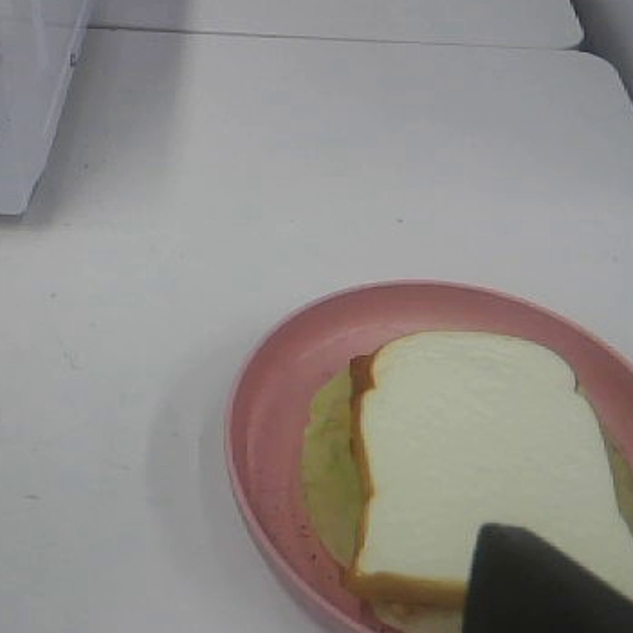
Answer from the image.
end effector to the pink plate located at (276, 412) axial (inches): 11.8
side shift to align with the pink plate located at (276, 412) (inches; count right as positive): 1.7
the sandwich located at (477, 455) distance (gripper tips) (inches): 11.0
